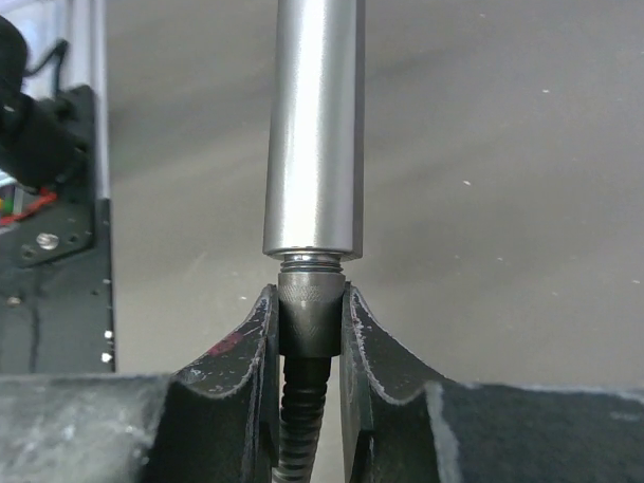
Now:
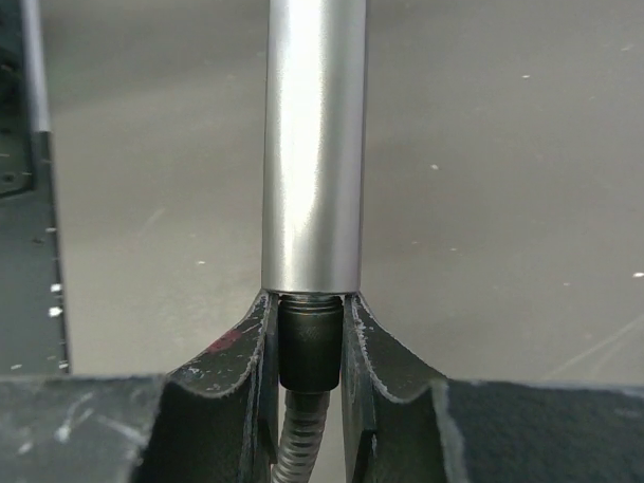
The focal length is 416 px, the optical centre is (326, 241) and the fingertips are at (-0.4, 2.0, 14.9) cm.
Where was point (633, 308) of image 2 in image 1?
out of view
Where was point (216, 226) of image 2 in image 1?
[255, 263]
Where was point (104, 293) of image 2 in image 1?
[152, 334]
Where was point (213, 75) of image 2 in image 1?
[249, 134]
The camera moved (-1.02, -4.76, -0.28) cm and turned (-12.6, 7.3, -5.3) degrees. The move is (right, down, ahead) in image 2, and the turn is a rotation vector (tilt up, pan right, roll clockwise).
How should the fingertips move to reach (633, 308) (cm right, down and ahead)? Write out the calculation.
Same point in image 1: out of view, so can't triangulate
Depth by eye ≈ 28.4 cm
Right of the camera ≈ 21.3 cm
Down from the camera ≈ 4.6 cm
Offset = (right, down, depth) − fingertips = (21.3, 4.6, 28.4) − (-0.4, 2.0, 14.9) = (21.7, 2.6, 13.5) cm
Is that point where the fingertips would close? no
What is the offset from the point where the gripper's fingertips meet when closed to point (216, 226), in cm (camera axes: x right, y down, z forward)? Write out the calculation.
Same point in image 1: (255, 263)
Lens distortion: small
Corrected for the turn = (255, 263) rotated by (12.6, -7.3, 5.3) degrees = (200, 161)
Parallax in y = 161 − 226 = -65 px
Pixels from centre = 161 − 241 = -80 px
Depth = (focal length × move down − pixels from centre × move ahead) ÷ parallax = (416 × (-4.76) − (-80) × (-0.28)) ÷ (-65) = (-1980.16 − 22.4) ÷ (-65) = -2002.56 ÷ (-65) = 30.8 cm
Right of the camera = (x − centre x) × depth ÷ focal length = (216 − 326) × 30.8 ÷ 416 = -8.1 cm
Down from the camera = (y − centre y) × depth ÷ focal length = (226 − 241) × 30.8 ÷ 416 = -1.1 cm
Offset = (right, down, depth) − fingertips = (-8.1, -1.1, 30.8) − (-0.4, 2.0, 14.9) = (-7.7, -3.1, 15.9) cm
Is that point where the fingertips would close? no
